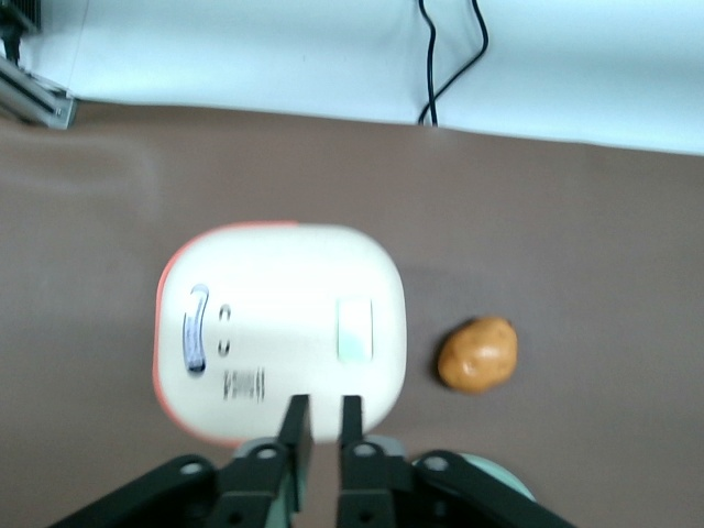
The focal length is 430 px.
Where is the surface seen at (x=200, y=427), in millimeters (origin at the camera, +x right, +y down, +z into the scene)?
(-116, 121, 314)

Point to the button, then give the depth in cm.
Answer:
(354, 331), 31.0 cm

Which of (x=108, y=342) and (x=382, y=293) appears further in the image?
(x=108, y=342)

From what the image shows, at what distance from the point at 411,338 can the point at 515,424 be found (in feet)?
0.493

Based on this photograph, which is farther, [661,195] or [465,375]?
[661,195]

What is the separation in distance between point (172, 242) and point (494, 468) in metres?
0.453

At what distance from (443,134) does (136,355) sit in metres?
0.456

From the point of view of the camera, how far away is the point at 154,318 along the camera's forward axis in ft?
1.642

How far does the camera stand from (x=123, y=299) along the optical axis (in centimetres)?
50.4

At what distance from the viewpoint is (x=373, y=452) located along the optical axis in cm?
11.0

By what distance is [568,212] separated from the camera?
1.685ft

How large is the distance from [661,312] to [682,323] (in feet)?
0.087

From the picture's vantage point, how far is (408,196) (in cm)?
51.8

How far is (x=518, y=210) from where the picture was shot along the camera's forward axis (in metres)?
0.514

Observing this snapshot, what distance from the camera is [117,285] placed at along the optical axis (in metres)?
0.507

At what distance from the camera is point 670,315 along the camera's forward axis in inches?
19.45

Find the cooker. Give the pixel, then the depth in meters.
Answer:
(281, 331), 0.309 meters

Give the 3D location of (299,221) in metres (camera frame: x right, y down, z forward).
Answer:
(-0.069, -0.052, 0.515)

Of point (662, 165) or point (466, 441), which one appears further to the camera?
point (662, 165)
